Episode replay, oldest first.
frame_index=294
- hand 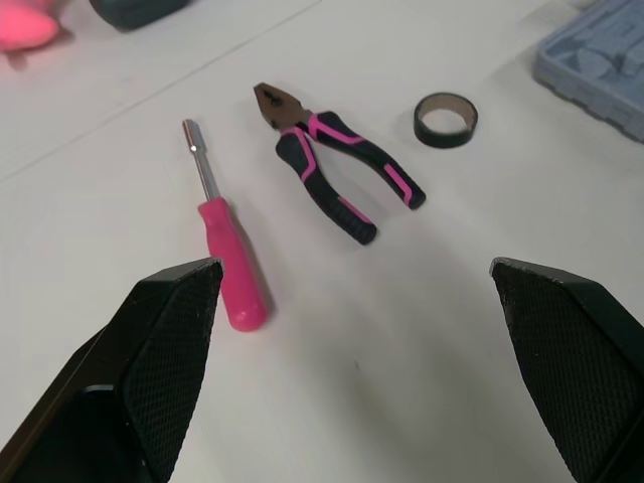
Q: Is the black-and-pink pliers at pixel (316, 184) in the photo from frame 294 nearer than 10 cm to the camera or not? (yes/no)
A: No.
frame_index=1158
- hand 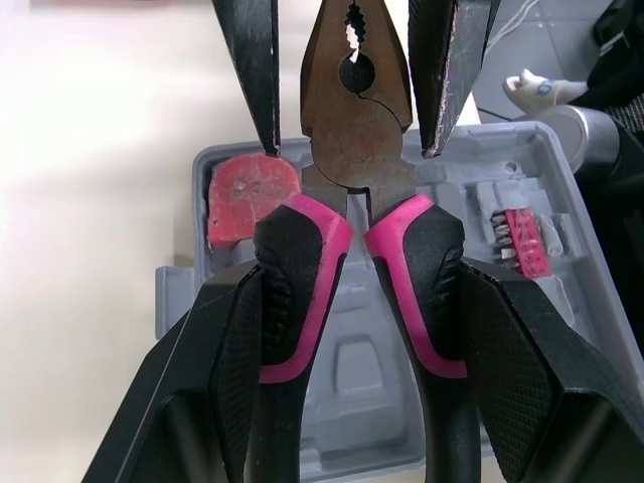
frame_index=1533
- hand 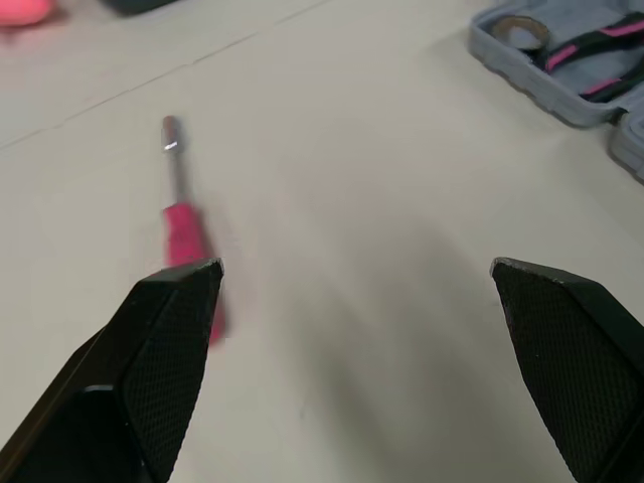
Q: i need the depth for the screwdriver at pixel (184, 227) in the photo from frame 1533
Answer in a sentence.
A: From the lens, the screwdriver at pixel (184, 227) in the photo from frame 1533 is about 22.0 cm away.
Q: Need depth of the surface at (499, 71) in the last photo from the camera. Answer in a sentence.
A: The surface at (499, 71) in the last photo is at a depth of 27.9 cm.
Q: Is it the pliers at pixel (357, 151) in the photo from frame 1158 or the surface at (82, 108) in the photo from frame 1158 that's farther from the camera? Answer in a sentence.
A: Between the pliers at pixel (357, 151) in the photo from frame 1158 and the surface at (82, 108) in the photo from frame 1158, the object deeper in the scene is the surface at (82, 108) in the photo from frame 1158.
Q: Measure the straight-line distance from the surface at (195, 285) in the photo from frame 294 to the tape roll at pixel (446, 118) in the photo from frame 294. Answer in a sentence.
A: Going straight from the surface at (195, 285) in the photo from frame 294 to the tape roll at pixel (446, 118) in the photo from frame 294 covers 23.9 cm.
